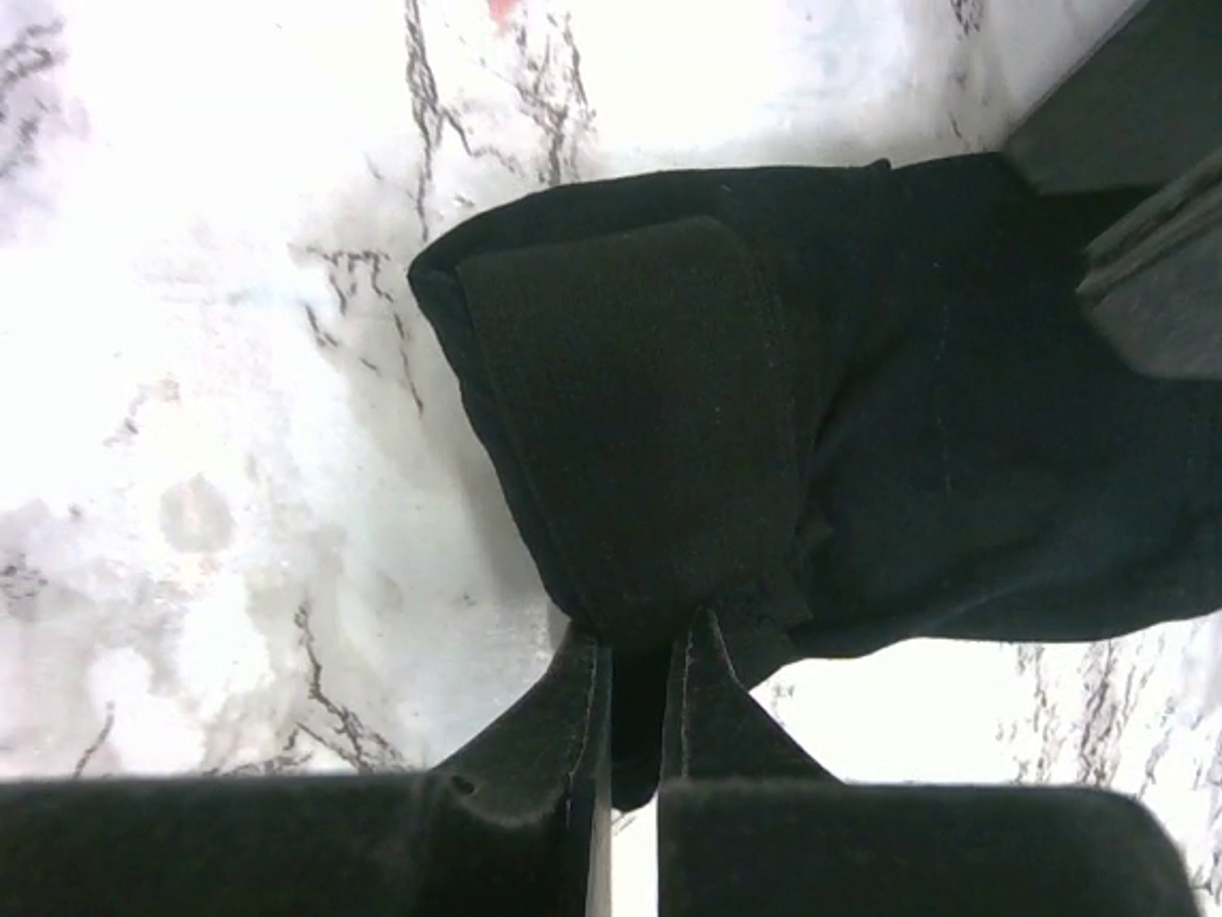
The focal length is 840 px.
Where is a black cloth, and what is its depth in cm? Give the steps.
Position in the image: (889, 445)
Opposite edges: (850, 170), (911, 636)
Apparent size = √((911 - 850)² + (636 - 170)²) = 470 px
True size ≈ 9.0 cm
Depth = focal length × true size / apparent size = 840 × 9.0 / 470 = 16.1 cm
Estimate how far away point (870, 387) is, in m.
0.153
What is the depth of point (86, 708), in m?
0.142
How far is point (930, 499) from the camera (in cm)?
16.3
